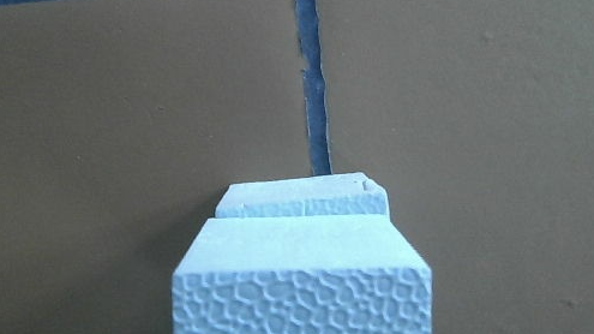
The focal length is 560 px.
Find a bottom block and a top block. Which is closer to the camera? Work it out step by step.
Bottom block: pixel (317, 300), depth ≈ 13.3 cm
Top block: pixel (345, 194), depth ≈ 19.7 cm
Compare the depths: 13.3 < 19.7
Answer: bottom block
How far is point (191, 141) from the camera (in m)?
0.250
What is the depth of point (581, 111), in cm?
25.4
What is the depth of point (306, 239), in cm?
16.0
